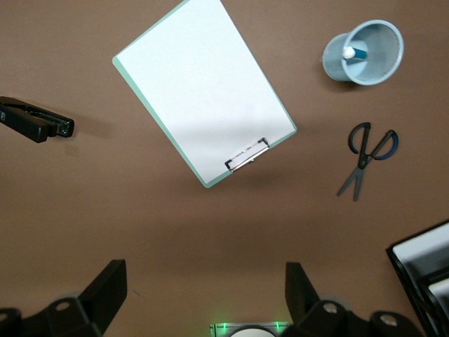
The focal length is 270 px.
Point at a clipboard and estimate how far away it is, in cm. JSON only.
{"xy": [191, 68], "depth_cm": 50.3}
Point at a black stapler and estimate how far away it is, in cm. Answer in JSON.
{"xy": [31, 121], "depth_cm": 46.0}
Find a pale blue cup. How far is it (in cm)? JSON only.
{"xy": [376, 42], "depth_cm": 44.0}
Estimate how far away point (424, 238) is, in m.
0.56
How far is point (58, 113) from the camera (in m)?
0.54
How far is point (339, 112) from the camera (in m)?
0.52
